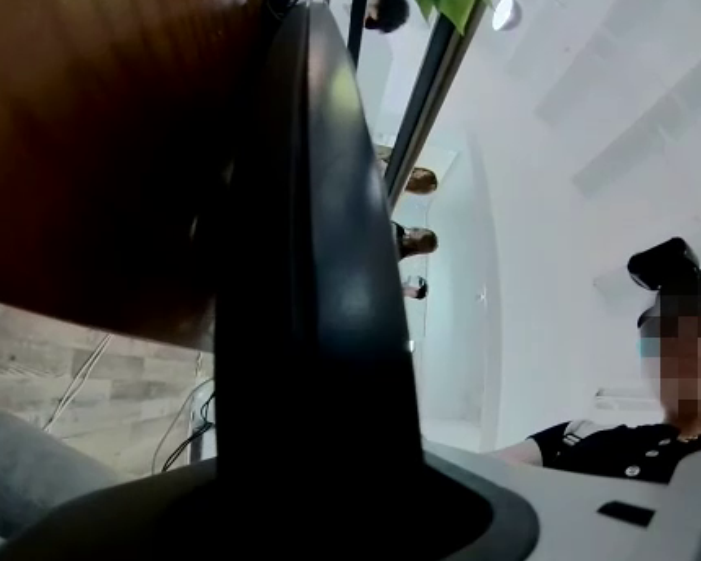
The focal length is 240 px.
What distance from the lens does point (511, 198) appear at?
2.326 metres

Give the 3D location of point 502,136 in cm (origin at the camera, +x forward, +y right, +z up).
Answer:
(266.0, 186.4, 185.5)

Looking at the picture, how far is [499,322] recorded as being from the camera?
1.885m

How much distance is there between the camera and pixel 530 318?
1.894m

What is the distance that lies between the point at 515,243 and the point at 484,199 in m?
0.566

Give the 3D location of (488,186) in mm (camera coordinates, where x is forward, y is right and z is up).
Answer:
(2391, 1430, 1022)

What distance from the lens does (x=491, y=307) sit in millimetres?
1988

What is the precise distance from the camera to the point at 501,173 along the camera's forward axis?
2.433 metres

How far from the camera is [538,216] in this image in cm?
229.7

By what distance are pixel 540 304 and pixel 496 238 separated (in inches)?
28.81

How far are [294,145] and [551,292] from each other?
9.006ft

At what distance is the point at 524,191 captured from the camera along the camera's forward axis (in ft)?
7.806

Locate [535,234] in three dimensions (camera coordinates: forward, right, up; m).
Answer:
(2.212, 1.877, 0.534)

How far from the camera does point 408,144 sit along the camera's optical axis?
706 millimetres

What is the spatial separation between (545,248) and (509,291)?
748 mm

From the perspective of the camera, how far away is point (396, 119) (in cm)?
302.7
